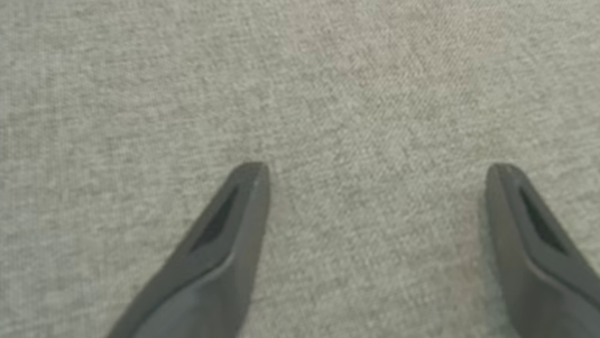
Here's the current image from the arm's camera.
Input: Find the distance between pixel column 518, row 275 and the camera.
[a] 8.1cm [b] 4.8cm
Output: [a] 8.1cm
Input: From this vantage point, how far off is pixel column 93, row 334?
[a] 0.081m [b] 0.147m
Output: [a] 0.081m
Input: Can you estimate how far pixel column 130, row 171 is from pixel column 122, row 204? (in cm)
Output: 0.7cm
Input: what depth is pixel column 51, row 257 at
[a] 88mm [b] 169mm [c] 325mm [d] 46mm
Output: [a] 88mm
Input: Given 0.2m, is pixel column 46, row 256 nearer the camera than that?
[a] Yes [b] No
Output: [a] Yes
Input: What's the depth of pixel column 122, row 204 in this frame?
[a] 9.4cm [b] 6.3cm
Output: [a] 9.4cm
